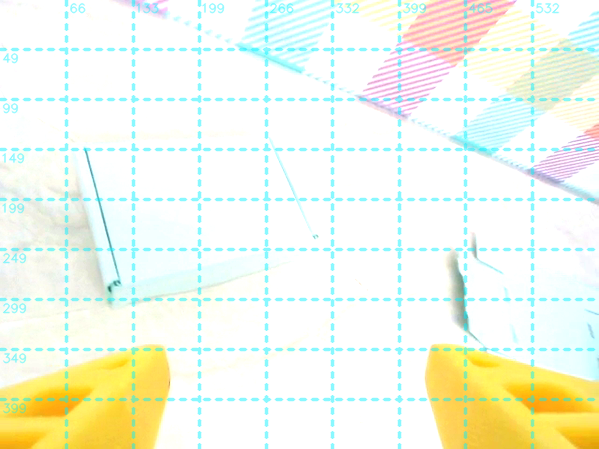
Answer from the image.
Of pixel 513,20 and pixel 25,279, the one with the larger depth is pixel 513,20.
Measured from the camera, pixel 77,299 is 234 millimeters away.
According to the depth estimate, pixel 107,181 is 236 millimeters from the camera.
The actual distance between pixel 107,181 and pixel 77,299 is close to 78 millimeters.
